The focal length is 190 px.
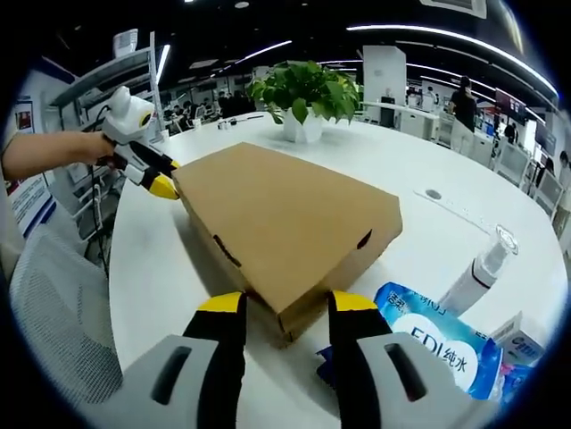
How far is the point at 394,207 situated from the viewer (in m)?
0.15

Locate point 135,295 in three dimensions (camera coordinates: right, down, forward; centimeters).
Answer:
(-21.1, 11.8, 17.9)

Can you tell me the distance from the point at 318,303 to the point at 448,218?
0.32m

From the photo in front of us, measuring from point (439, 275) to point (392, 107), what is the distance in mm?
3321

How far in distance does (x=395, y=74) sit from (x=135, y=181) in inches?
230.81

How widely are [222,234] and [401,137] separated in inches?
34.13

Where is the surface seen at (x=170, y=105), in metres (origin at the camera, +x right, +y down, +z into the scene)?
(-3.901, -3.549, 4.742)

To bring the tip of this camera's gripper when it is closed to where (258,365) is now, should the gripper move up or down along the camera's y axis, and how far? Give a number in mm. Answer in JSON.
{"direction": "down", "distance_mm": 84}

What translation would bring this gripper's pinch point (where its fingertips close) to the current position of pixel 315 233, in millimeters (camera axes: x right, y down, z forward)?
(10, -39, 7)

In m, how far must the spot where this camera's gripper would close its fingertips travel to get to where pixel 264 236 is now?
0.05

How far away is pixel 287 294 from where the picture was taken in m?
0.10

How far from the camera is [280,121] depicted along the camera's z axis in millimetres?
690

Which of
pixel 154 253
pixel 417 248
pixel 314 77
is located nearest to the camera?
pixel 417 248

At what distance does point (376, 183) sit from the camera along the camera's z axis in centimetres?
36.4

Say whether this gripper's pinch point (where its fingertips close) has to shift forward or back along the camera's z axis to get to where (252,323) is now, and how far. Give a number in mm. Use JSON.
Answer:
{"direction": "forward", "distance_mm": 34}

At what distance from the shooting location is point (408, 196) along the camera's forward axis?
31.9 centimetres

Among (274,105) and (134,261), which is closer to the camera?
(134,261)

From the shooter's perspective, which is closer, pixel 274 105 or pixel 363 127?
pixel 274 105

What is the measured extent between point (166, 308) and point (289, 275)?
17.8 cm

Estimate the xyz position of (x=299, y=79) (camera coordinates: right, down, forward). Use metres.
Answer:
(0.037, -0.370, 0.438)

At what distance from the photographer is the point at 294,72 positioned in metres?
0.42

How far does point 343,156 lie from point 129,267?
0.55 metres

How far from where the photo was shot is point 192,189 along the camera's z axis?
0.21 m

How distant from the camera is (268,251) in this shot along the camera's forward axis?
126mm

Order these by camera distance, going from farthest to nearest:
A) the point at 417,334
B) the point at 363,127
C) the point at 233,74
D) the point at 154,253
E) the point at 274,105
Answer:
the point at 233,74
the point at 363,127
the point at 274,105
the point at 154,253
the point at 417,334

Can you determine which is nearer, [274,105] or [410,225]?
[410,225]

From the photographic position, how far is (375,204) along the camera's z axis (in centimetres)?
15.4
